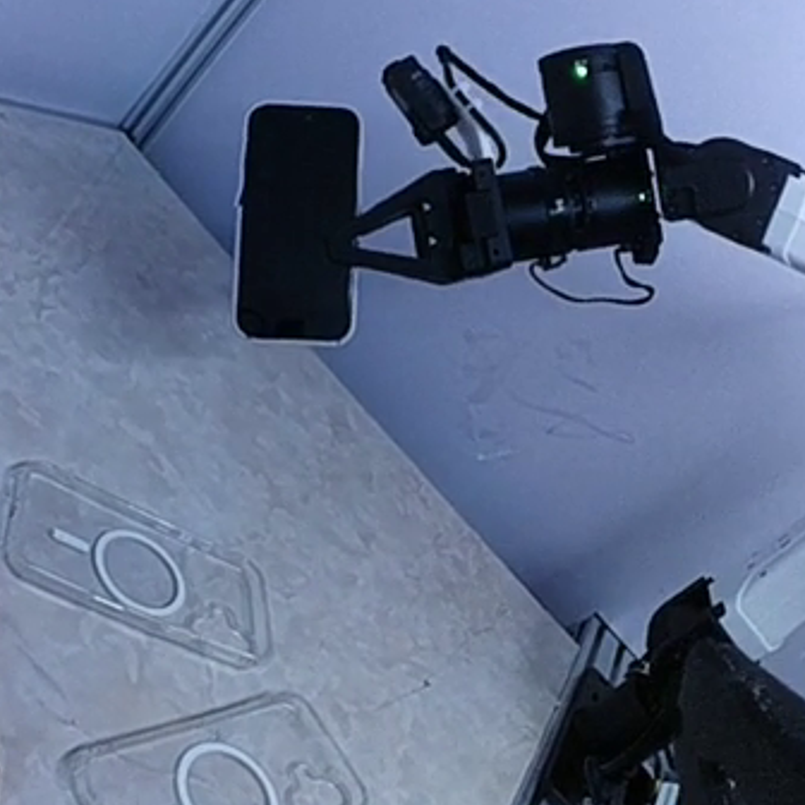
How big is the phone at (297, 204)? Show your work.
True size ≈ 13.9 cm
Edges: (292, 342), (301, 107)
Size in the image = √((301 − 292)² + (342 − 107)²) = 235 px
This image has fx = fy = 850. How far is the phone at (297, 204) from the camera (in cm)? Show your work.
Depth = focal length × true size / size in the image = 850 × 13.9 / 235 = 50.3 cm
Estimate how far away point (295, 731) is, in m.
0.39
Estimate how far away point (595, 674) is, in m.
0.65
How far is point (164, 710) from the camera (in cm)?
35.1
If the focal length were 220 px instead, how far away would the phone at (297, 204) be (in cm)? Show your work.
Depth = focal length × true size / size in the image = 220 × 13.9 / 235 = 13.0 cm
